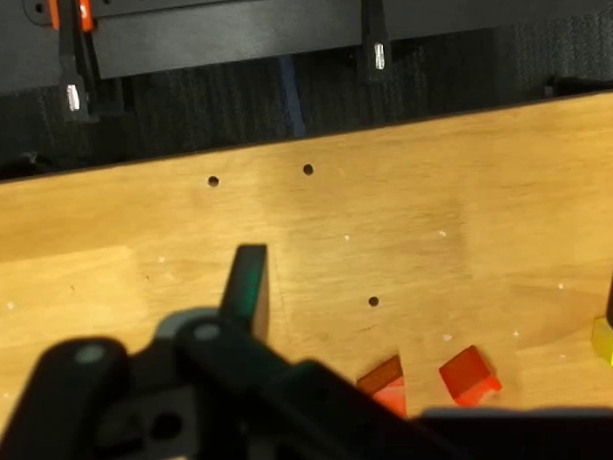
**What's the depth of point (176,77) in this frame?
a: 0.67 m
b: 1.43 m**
b: 1.43 m

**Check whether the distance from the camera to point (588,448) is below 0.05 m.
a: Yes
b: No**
b: No

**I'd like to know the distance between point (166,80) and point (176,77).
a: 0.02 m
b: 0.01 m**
a: 0.02 m

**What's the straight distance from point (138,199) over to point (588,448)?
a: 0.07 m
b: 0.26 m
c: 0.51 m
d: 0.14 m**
c: 0.51 m

